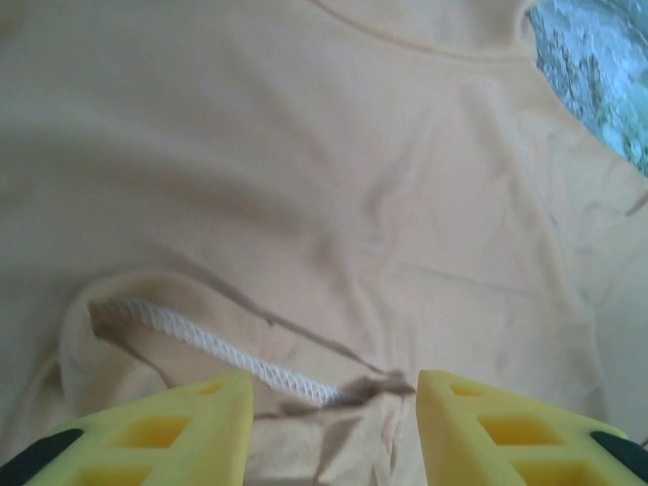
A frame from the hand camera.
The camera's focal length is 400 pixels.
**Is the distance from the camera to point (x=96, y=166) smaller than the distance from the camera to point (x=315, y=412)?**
yes

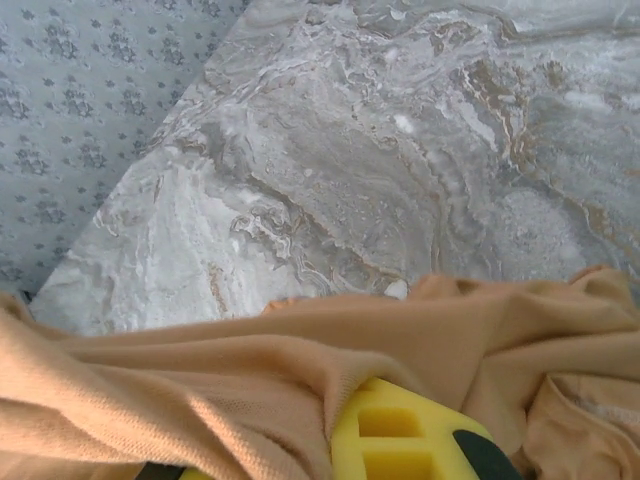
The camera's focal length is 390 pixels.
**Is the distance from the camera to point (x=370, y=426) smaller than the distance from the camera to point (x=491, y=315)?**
yes

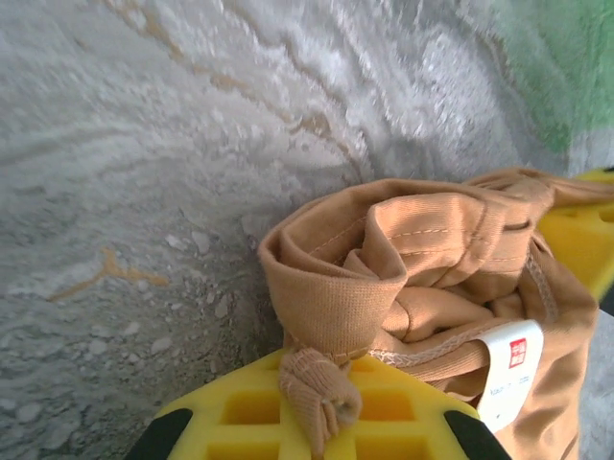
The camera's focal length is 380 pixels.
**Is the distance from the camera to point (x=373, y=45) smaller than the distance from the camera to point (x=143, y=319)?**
no

